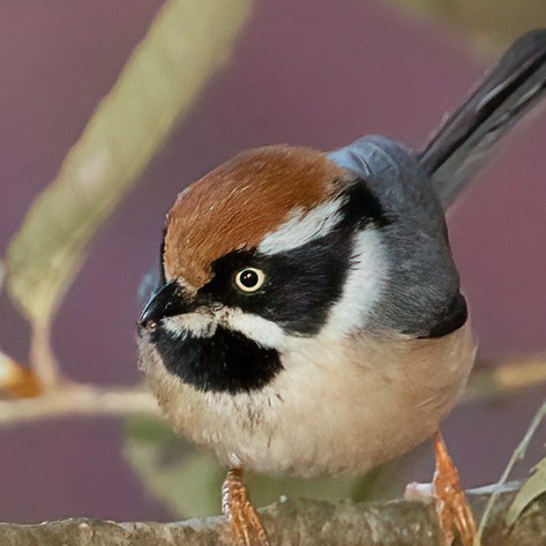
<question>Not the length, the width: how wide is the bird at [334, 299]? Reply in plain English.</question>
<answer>Somewhere near 1.7 inches.</answer>
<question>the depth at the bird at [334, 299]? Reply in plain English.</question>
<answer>Its depth is about 10.9 inches.</answer>
